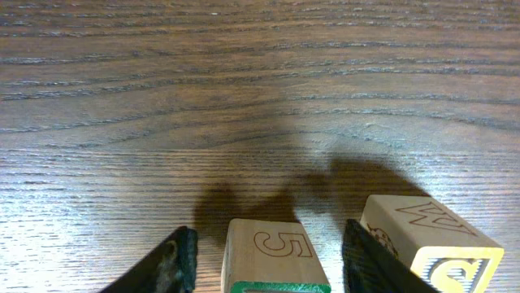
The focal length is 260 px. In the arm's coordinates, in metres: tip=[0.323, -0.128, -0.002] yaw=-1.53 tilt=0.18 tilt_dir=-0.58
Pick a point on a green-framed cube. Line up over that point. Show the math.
Green-framed cube: pixel (272, 249)
Going straight down, the gripper lands at: (257, 240)
Offset right in the image ≈ 0.003 m
Offset up in the image ≈ 0.005 m (measured parallel to the ground, though from here the point appears below the landing spot)
Image right, in the arm's axes = (cos(yaw), sin(yaw)) = (cos(-1.53), sin(-1.53)) = (0.041, -0.999)
Image up, in the arm's axes = (-sin(yaw), cos(yaw)) = (0.999, 0.041)
Move = offset right * image right + offset up * image up = 0.003 * (0.041, -0.999) + 0.005 * (0.999, 0.041) = (0.005, -0.003) m
Goal = tip + move = (0.323, -0.128) + (0.005, -0.003) = (0.328, -0.131) m
Distance to move = sqrt(0.005^2 + (-0.003)^2) = 0.006 m
Lined up already (within 0.02 m)? 0.006 < 0.02, so yes
